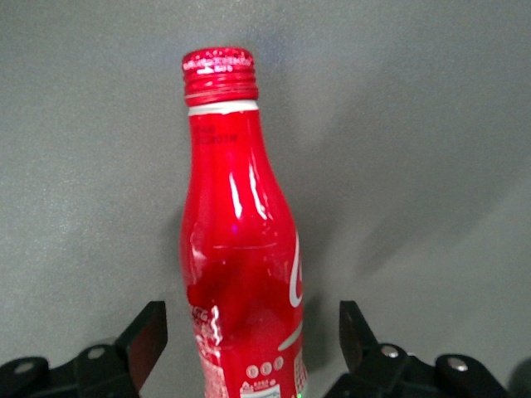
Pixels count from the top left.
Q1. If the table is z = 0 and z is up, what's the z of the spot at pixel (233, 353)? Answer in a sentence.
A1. Measured up from the table, the spot at pixel (233, 353) is at 2.0 inches.

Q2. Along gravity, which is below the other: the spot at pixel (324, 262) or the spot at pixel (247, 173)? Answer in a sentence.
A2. The one that's lower is the spot at pixel (324, 262).

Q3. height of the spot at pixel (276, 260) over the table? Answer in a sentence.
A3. Relative to the table, the height of the spot at pixel (276, 260) is 1.9 inches.

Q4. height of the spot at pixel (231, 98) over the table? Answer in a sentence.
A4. The spot at pixel (231, 98) is 1.5 inches above the table.

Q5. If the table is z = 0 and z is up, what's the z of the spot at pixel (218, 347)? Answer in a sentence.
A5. Measured up from the table, the spot at pixel (218, 347) is at 1.9 inches.

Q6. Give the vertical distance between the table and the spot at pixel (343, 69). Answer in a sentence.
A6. Measured up from the table, the spot at pixel (343, 69) is at 0.0 inches.

